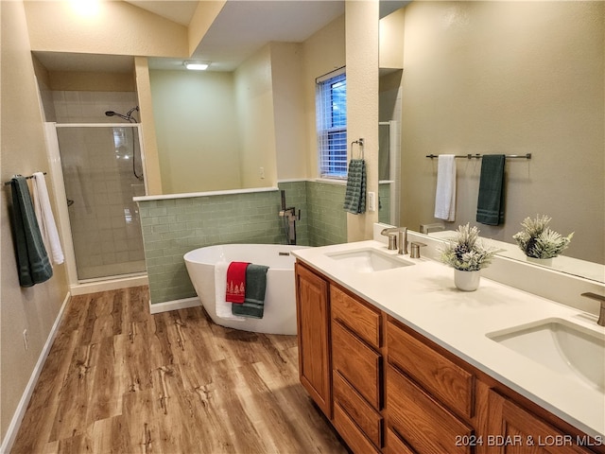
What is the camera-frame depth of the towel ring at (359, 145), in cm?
253.7
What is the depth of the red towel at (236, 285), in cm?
305.7
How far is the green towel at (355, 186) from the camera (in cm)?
256.8
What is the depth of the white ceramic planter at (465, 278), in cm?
149.7
